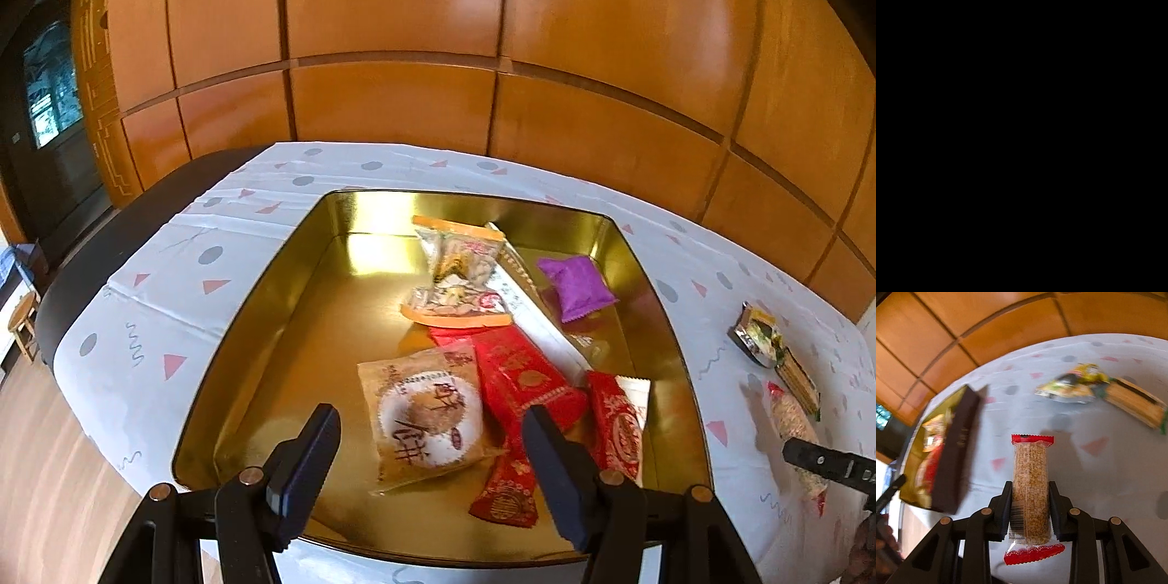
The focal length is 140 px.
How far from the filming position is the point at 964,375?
523 mm

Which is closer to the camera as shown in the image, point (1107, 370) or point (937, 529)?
point (937, 529)

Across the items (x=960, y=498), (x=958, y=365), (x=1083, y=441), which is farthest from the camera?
(x=958, y=365)

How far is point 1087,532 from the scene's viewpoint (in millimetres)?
52

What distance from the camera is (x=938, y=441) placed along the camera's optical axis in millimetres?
299

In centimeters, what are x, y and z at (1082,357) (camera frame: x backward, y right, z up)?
(-23.6, 12.5, 17.5)

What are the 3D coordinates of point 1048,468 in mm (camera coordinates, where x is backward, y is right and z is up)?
(-155, 31, -35)

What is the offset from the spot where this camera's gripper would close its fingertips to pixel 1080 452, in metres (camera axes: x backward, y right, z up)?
(-0.021, 0.059, 0.031)

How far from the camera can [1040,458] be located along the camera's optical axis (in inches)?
4.43

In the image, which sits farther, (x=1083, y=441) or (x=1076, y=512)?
(x=1083, y=441)

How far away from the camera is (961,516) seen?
17.6 centimetres

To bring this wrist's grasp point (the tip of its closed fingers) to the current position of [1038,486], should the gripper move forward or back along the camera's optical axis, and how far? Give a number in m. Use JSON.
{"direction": "back", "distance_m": 0.031}

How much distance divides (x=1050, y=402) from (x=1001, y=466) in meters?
0.120

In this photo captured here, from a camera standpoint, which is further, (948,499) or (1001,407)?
(1001,407)

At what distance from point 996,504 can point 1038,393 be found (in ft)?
0.547

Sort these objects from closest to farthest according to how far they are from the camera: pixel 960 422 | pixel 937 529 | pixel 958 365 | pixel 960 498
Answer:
1. pixel 937 529
2. pixel 960 498
3. pixel 960 422
4. pixel 958 365

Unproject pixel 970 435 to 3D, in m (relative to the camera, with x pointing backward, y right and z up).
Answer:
(-0.258, -0.101, 0.006)

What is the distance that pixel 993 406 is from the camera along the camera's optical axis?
0.271 meters

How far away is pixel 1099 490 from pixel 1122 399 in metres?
0.119

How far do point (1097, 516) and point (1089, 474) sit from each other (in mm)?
46

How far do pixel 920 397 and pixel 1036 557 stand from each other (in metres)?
1.036

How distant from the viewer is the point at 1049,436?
13.2 cm

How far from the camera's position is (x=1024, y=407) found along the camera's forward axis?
0.225 metres

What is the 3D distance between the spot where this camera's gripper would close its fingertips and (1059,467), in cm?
4.4

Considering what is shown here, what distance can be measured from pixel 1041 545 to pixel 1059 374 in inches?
10.11

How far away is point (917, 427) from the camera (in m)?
0.585

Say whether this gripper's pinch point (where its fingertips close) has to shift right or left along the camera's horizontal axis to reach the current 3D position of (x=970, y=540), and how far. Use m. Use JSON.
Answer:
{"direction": "left", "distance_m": 0.035}
